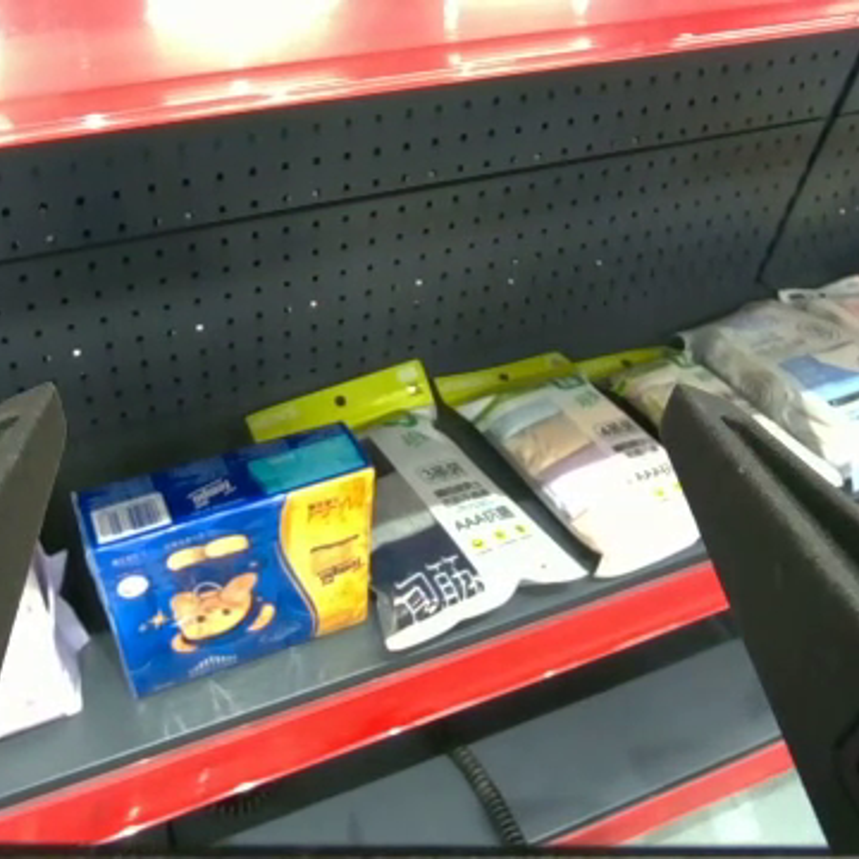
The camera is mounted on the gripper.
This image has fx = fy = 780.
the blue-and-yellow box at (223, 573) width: 6.2 inches
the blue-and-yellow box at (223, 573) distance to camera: 17.2 inches
